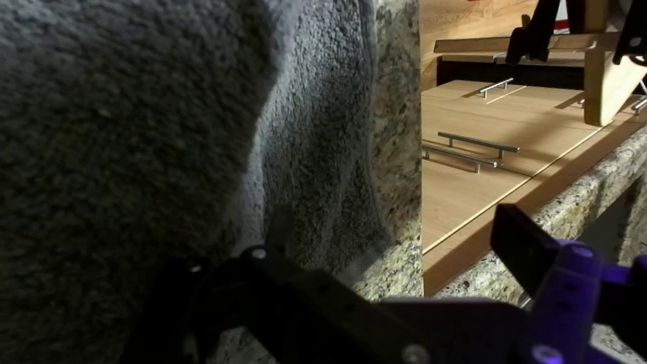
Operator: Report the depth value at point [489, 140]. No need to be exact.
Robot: 90 cm
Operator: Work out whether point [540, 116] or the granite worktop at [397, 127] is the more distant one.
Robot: point [540, 116]
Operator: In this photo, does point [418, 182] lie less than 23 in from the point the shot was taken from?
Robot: yes
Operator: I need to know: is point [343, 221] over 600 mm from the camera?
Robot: no
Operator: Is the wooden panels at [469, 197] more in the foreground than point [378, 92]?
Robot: no
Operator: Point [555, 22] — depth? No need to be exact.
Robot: 42 cm
